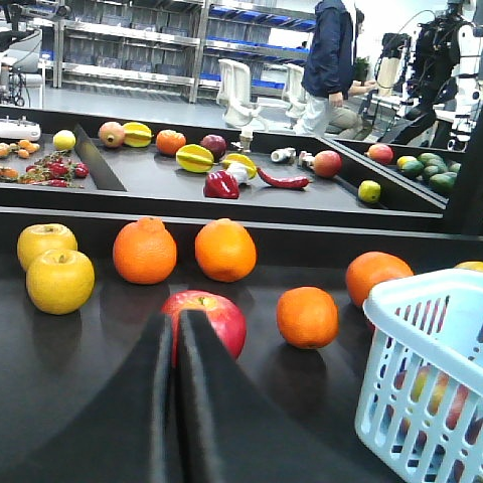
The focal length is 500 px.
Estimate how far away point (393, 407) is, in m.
0.441
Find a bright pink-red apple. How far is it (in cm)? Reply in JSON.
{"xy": [326, 165], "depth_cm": 142.0}
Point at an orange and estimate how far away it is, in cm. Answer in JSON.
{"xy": [223, 247], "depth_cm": 73.1}
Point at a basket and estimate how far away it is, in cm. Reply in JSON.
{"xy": [456, 443], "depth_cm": 38.8}
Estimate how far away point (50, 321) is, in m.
0.609
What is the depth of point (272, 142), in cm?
162.5
